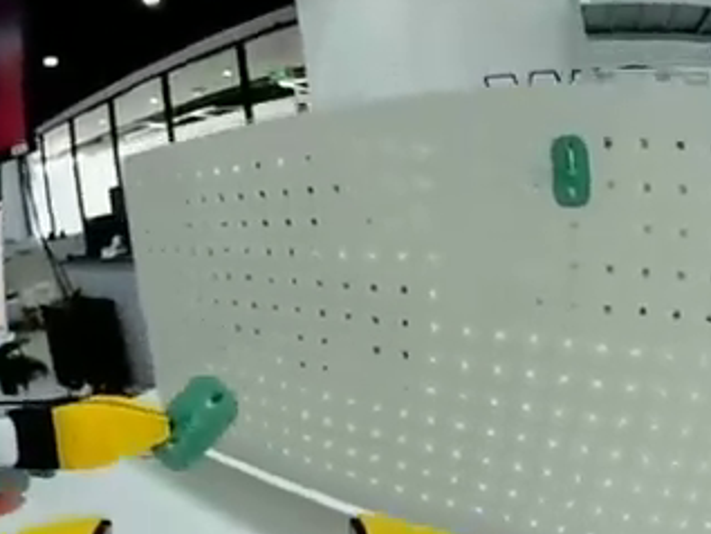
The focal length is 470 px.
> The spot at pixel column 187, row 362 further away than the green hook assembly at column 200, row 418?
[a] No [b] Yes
b
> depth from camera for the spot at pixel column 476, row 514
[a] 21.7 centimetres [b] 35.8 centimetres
b
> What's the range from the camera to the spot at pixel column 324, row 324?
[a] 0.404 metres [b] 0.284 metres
a
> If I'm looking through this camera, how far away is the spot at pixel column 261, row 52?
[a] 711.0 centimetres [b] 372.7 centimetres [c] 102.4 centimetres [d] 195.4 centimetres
b
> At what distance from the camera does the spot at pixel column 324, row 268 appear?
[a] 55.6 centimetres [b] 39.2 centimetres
b
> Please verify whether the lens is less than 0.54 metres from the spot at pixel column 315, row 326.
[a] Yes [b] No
a
